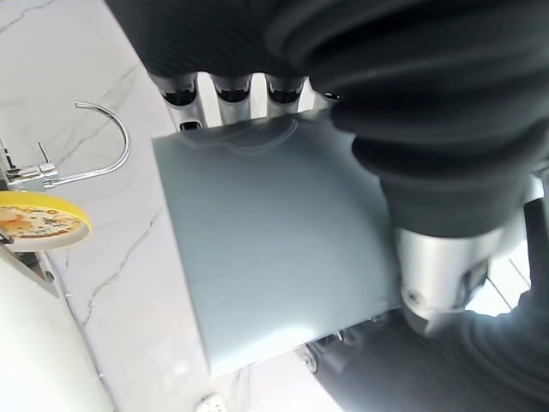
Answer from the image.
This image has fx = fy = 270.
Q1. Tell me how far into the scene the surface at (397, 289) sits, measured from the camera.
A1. 0.086 m from the camera.

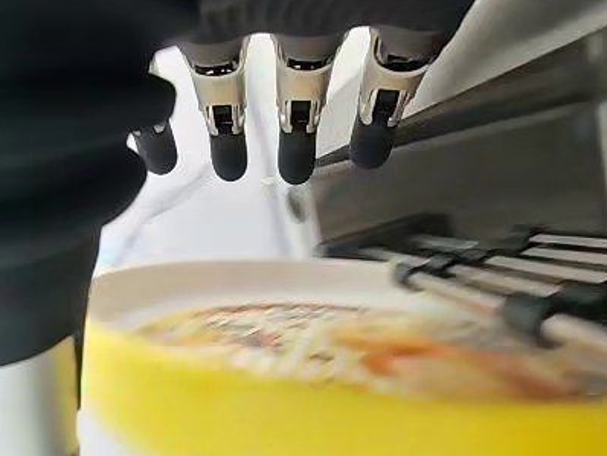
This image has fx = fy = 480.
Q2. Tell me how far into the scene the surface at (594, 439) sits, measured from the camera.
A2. 0.111 m from the camera.

